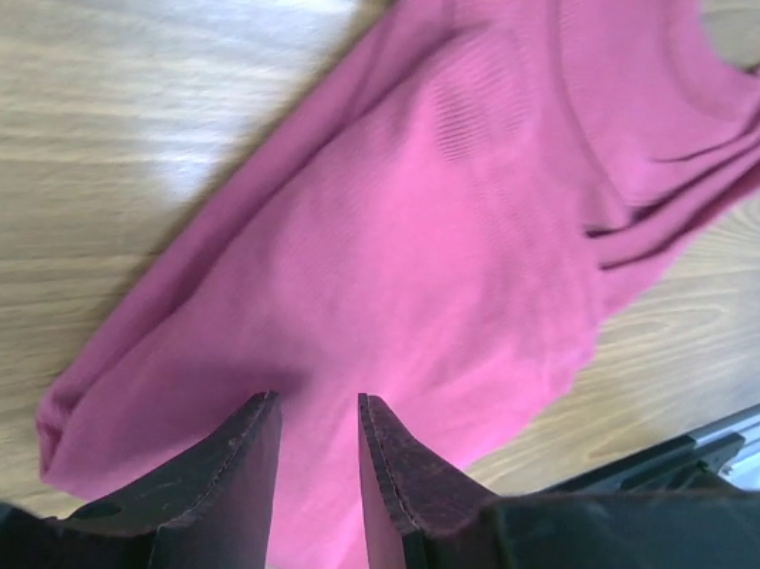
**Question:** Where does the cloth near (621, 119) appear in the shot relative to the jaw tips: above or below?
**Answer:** above

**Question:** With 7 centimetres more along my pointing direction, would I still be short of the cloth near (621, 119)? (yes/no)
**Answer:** yes

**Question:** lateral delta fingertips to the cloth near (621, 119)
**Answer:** 11.1 centimetres to the right

